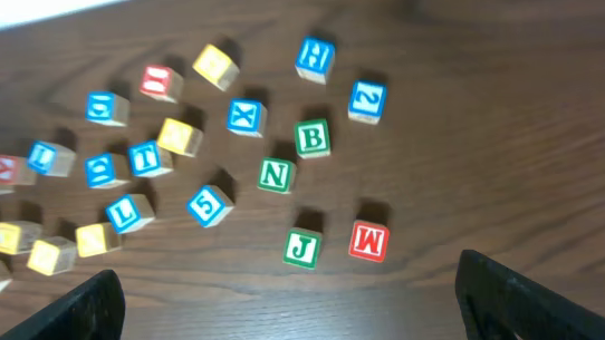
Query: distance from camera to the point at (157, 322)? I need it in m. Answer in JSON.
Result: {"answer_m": 0.372}
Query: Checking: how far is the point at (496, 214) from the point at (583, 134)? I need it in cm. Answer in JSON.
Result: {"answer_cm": 10.5}
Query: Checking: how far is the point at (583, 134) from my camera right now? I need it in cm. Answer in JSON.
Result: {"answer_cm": 33.9}
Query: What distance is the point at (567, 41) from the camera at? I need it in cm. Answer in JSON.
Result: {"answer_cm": 34.6}
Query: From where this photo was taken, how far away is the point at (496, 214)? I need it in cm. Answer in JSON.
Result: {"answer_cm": 34.2}
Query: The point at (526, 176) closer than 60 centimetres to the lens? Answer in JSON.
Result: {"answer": true}
